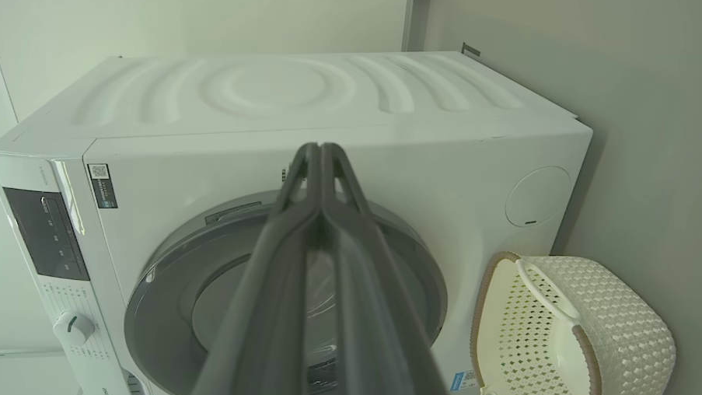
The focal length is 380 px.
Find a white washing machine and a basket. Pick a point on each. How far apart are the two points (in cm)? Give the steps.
White washing machine: pixel (139, 169), depth ≈ 48.3 cm
Basket: pixel (605, 351), depth ≈ 44.2 cm
Gap in the image plane ≈ 61.8 cm
Depth gap = 48.3 − 44.2 = 4.1 cm
Total distance = √(gap in the image plane² + depth gap²) = √(61.8² + 4.1²) = 61.9 cm
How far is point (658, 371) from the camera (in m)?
0.435
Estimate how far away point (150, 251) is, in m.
0.536
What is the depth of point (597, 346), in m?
0.445
